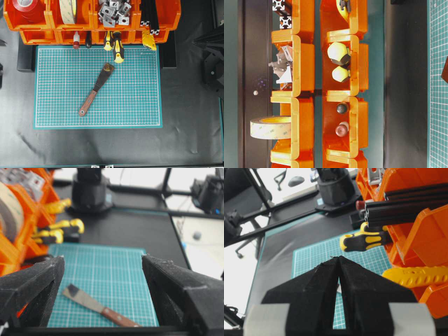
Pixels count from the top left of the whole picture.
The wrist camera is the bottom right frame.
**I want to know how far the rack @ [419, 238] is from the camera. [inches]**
7.4

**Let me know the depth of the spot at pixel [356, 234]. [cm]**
35.0

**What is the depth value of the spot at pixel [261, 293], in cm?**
61.5

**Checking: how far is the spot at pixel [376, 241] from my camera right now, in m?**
0.346

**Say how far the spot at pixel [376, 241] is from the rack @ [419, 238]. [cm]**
15.9

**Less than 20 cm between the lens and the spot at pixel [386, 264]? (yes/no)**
no

